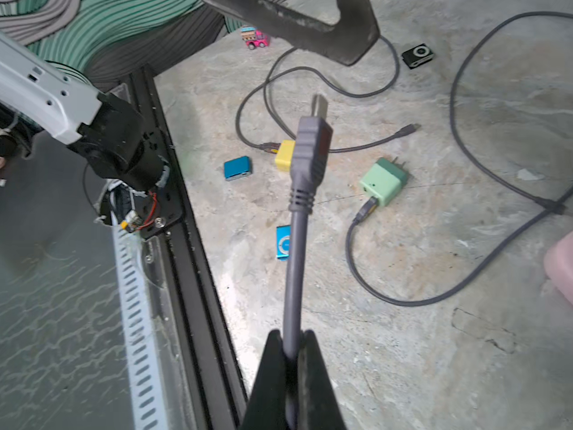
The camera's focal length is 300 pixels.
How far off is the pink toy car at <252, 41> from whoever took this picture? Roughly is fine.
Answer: Roughly 24 inches from the viewpoint.
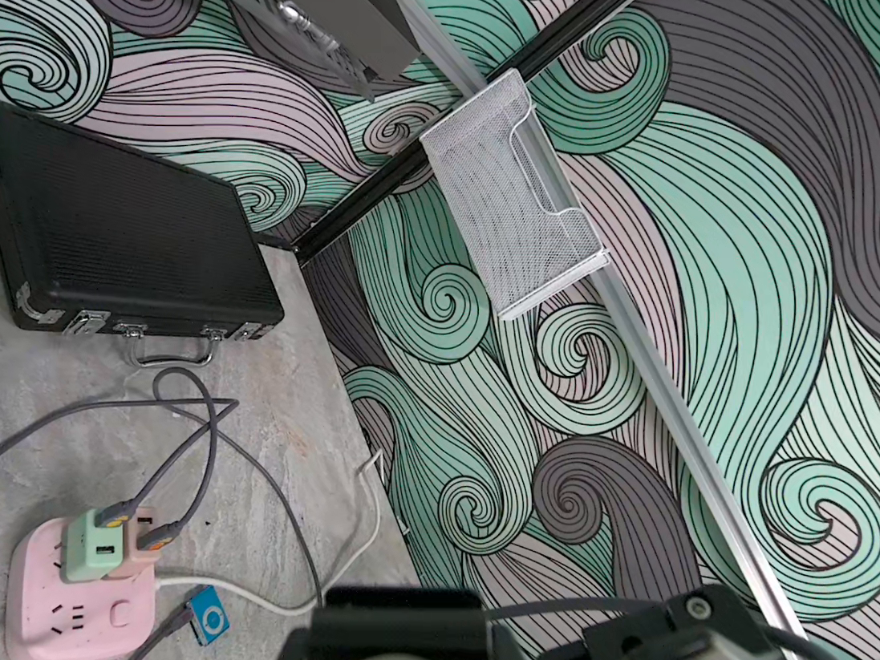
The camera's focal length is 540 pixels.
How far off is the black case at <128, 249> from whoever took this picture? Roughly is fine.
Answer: Roughly 21 inches from the viewpoint.
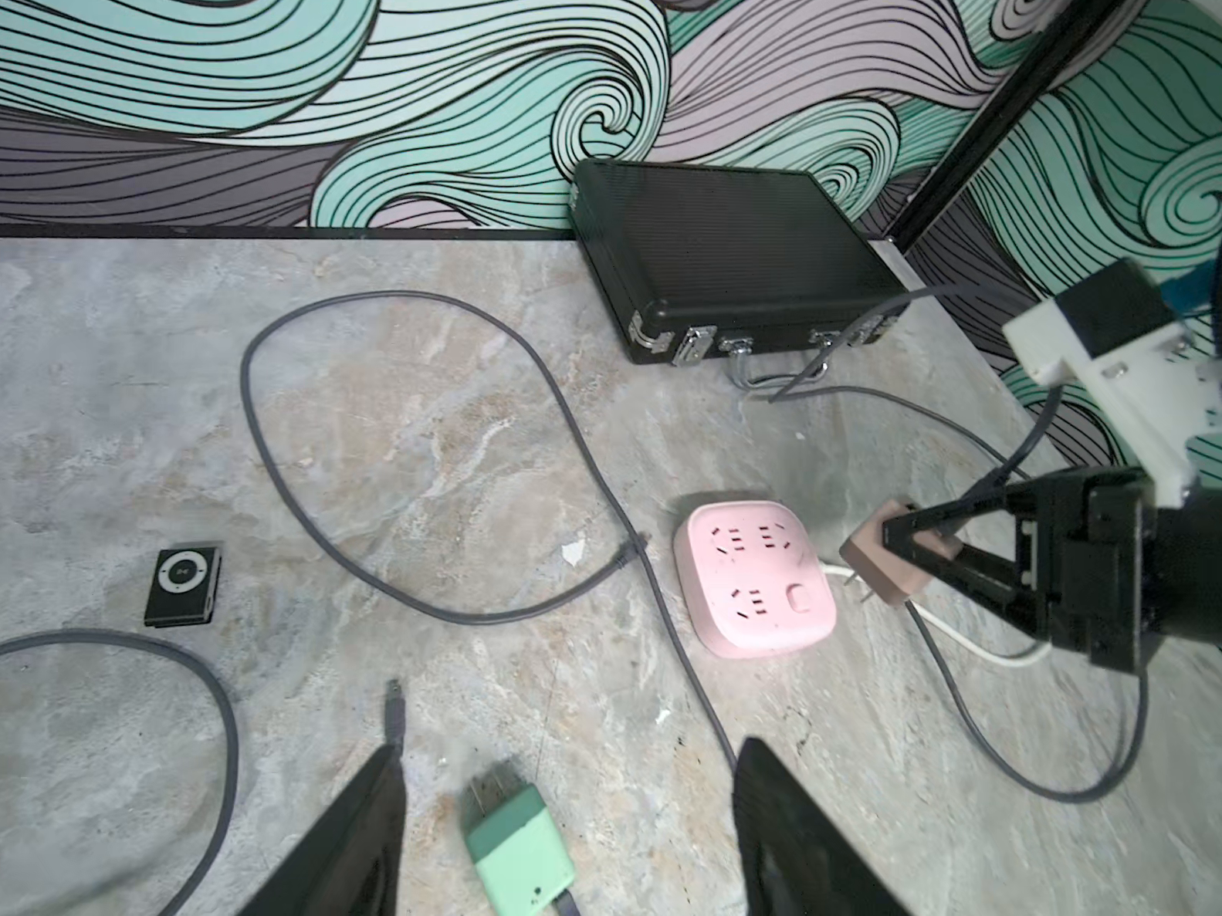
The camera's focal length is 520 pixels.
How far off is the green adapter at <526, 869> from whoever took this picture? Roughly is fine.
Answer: Roughly 10 inches from the viewpoint.
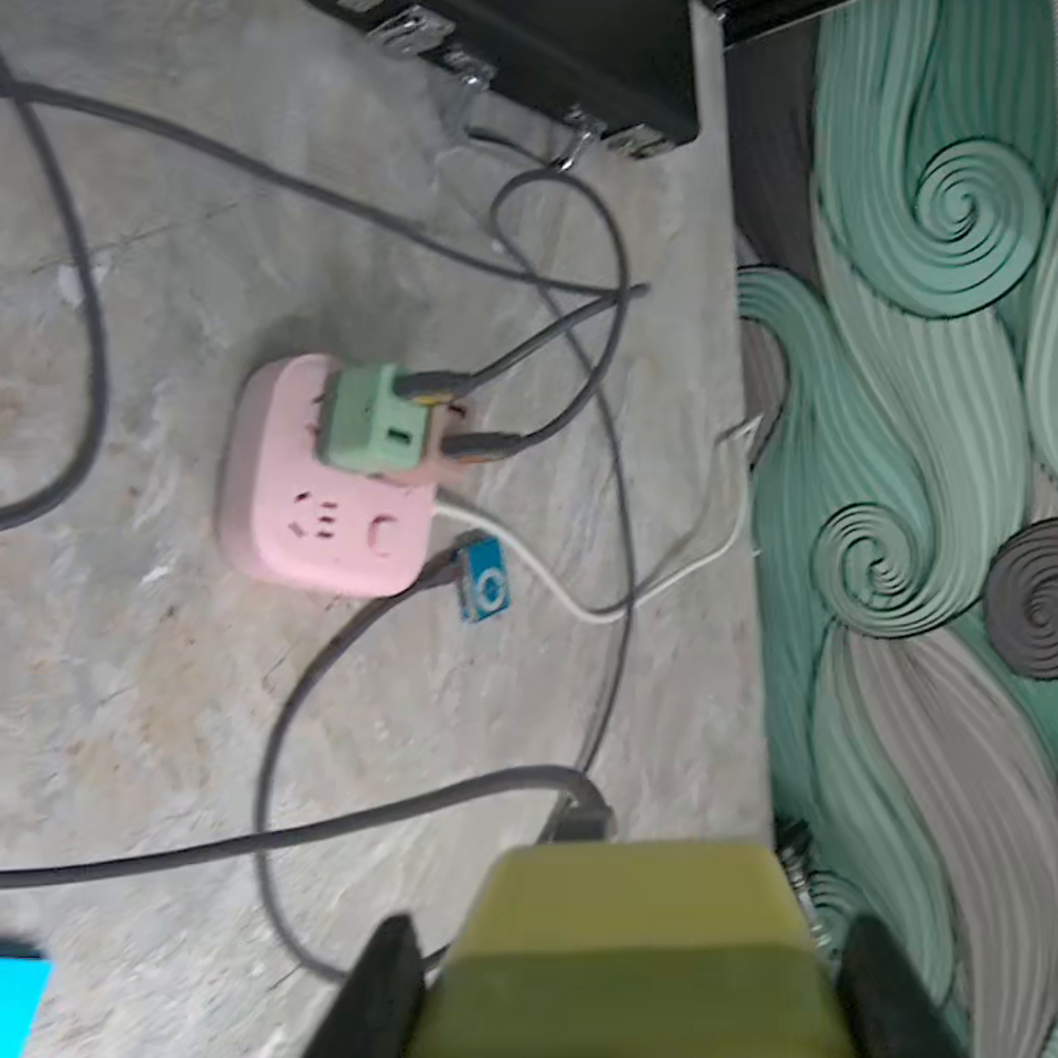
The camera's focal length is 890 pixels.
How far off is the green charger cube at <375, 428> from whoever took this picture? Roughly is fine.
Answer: Roughly 15 inches from the viewpoint.
